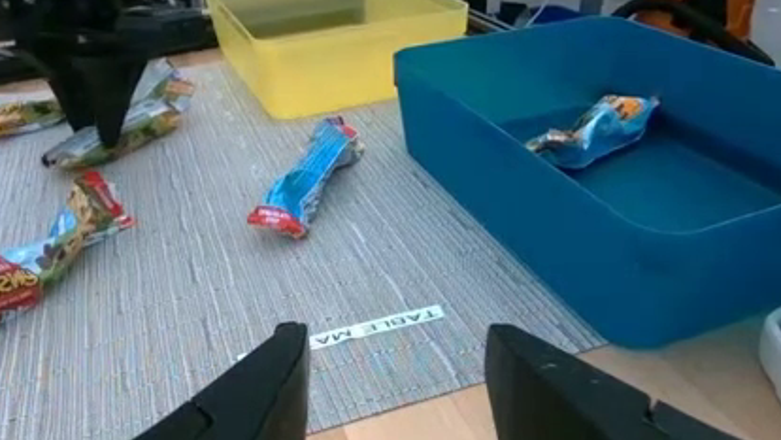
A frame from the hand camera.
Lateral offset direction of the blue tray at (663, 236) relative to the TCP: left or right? right
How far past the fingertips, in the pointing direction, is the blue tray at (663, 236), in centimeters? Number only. 11.8
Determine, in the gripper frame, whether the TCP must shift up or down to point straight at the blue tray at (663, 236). down
